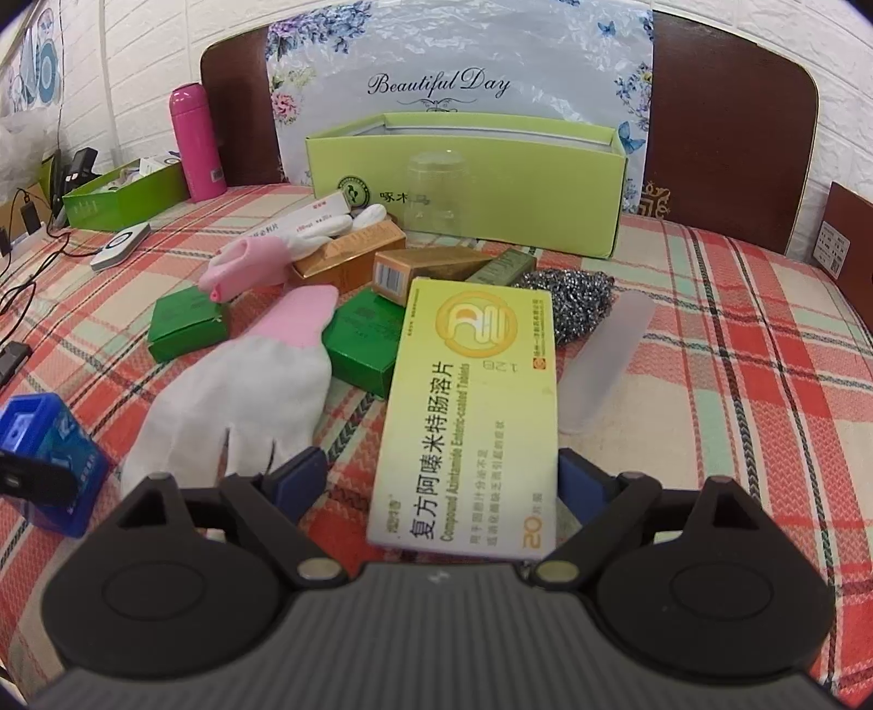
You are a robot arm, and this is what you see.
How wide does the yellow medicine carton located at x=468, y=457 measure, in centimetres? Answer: About 6 cm, judging by the image.
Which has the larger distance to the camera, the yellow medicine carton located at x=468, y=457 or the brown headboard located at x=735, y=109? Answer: The brown headboard, by depth.
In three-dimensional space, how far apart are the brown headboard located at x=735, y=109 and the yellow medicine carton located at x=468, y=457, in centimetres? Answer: I get 45 cm.
